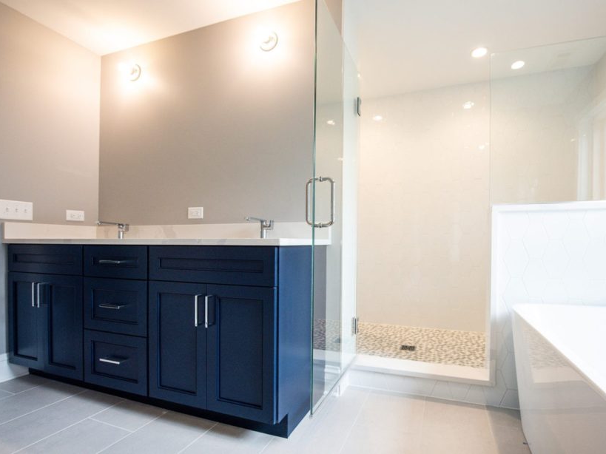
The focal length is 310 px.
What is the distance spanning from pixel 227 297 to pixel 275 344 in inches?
12.3

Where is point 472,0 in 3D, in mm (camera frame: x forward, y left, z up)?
(1906, -1113, 1484)

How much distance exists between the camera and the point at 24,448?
1.43 metres

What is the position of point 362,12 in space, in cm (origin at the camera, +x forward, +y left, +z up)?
(212, -43, 151)

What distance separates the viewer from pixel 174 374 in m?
1.55

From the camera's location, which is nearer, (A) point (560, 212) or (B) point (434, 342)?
(A) point (560, 212)

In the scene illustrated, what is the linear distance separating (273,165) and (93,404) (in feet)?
5.71

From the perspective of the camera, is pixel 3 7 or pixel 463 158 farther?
pixel 463 158

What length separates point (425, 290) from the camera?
9.95 ft

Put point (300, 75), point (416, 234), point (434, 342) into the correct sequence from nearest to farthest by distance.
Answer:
point (300, 75), point (434, 342), point (416, 234)

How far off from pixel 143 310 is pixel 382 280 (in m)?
2.32

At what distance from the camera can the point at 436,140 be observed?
301cm

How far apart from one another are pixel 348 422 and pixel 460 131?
2.75 m

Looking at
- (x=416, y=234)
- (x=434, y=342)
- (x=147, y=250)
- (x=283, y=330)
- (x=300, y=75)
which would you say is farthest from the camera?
(x=416, y=234)

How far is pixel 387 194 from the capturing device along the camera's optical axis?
3.23 metres

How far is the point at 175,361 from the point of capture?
5.09 feet

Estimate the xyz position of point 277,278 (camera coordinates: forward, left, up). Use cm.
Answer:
(134, 11, -22)

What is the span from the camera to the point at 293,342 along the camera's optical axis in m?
1.46

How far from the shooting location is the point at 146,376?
5.33ft

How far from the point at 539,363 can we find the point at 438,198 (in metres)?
2.15

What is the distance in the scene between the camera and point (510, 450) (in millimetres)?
1276

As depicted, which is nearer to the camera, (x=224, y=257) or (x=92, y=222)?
(x=224, y=257)

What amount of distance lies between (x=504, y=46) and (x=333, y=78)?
178 centimetres
